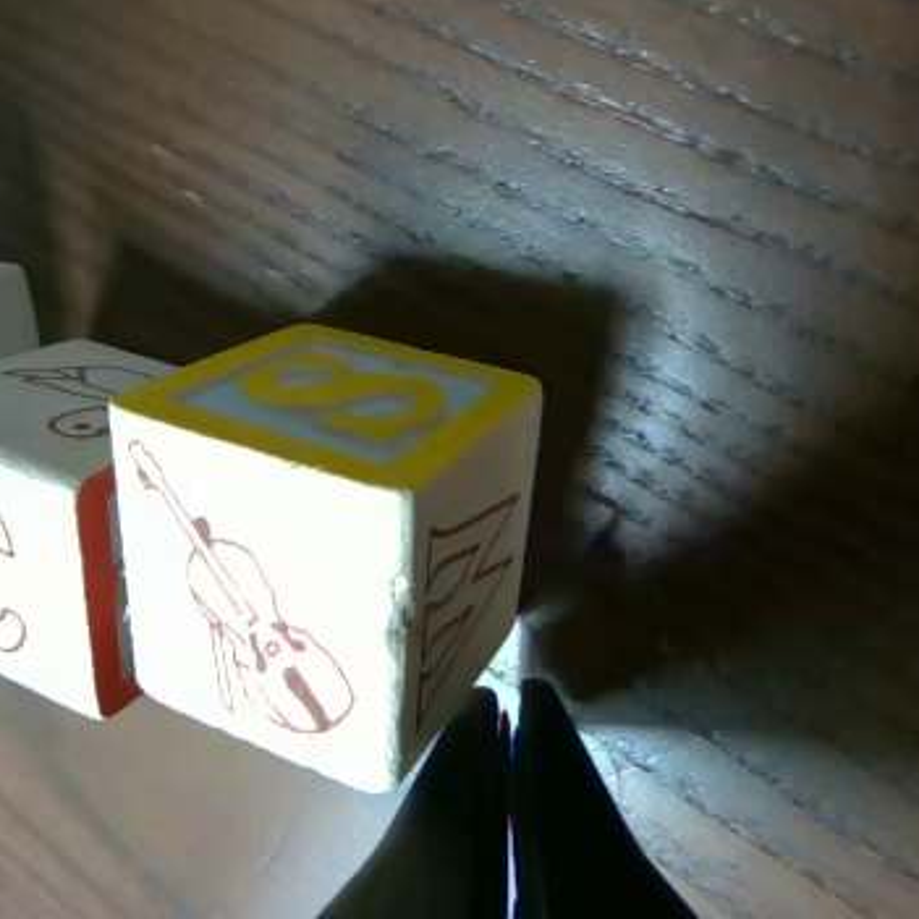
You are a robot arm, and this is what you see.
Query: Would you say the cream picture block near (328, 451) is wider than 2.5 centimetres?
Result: Yes
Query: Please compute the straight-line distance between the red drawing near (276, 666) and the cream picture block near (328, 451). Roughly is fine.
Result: About 2 centimetres
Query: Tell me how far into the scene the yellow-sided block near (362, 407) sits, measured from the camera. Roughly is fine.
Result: About 7 centimetres
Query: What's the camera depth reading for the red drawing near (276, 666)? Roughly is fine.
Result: About 7 centimetres
